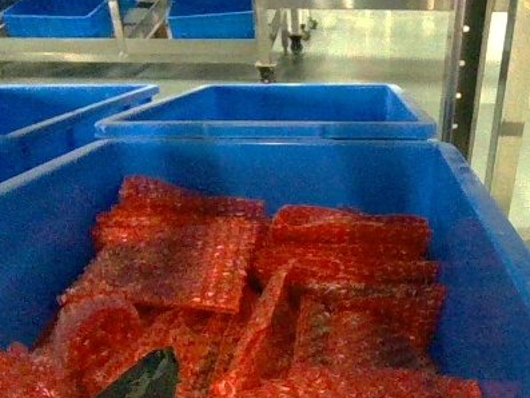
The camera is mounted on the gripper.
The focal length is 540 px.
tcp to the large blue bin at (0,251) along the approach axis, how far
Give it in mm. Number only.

229

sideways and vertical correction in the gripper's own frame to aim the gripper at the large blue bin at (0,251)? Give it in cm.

left 24.2 and down 11.6

